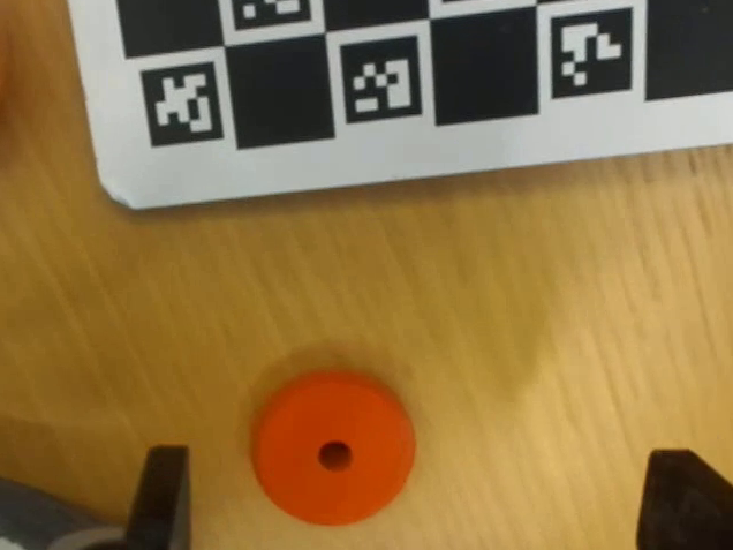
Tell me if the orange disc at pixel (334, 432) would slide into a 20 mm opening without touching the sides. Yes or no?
no
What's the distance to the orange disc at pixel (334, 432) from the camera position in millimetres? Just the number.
192
